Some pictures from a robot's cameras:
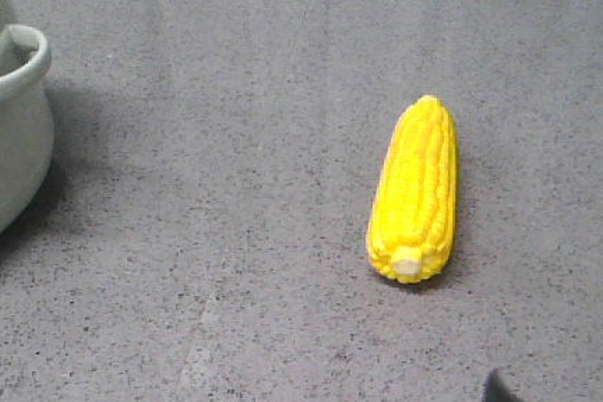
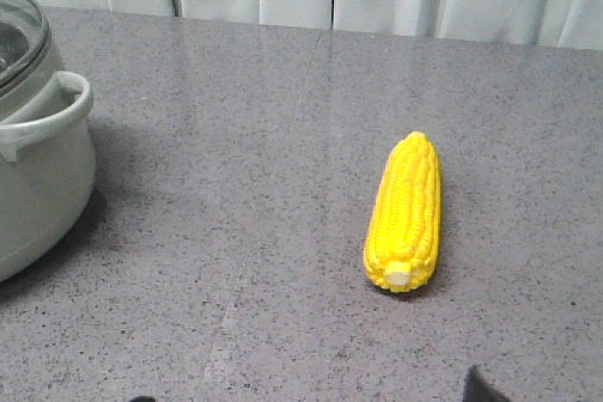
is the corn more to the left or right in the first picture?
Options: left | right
right
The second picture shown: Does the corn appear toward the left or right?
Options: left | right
right
